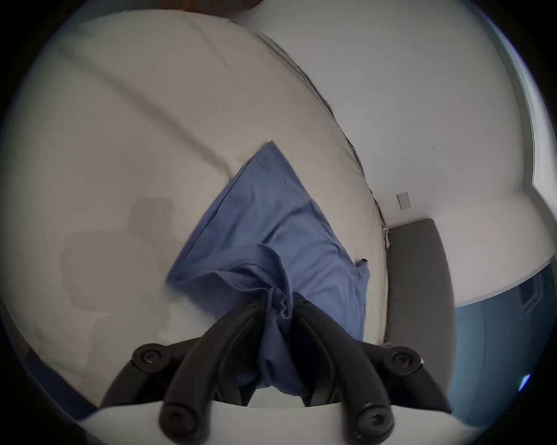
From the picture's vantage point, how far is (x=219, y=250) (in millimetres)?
187

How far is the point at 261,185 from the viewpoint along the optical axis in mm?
279

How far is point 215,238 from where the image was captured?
0.191 metres

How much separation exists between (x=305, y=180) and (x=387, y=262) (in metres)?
1.155

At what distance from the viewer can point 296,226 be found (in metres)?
0.314

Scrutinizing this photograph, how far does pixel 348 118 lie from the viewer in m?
0.942

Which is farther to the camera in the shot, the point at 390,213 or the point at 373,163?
the point at 390,213

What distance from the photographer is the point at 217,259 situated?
17.9cm

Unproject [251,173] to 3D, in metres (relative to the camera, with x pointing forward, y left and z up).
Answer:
(0.271, 0.046, 0.086)

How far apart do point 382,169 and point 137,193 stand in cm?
140.4

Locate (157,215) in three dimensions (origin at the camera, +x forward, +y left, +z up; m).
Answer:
(0.153, 0.137, 0.008)

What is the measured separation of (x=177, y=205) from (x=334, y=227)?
1.370ft

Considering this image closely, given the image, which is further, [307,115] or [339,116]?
[339,116]

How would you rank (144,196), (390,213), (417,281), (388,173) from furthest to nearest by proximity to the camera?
(390,213)
(388,173)
(417,281)
(144,196)

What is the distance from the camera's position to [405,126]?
30.84 inches

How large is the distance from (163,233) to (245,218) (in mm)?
113

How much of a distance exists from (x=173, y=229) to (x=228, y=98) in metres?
0.295

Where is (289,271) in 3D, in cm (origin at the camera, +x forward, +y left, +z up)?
(28.0, -1.9, -8.4)

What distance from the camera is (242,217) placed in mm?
227

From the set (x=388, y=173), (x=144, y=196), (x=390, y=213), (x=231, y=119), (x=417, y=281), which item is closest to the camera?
(x=144, y=196)

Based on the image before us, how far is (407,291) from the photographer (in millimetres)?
836

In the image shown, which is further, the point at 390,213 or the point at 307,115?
the point at 390,213

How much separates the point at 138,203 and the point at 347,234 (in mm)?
576
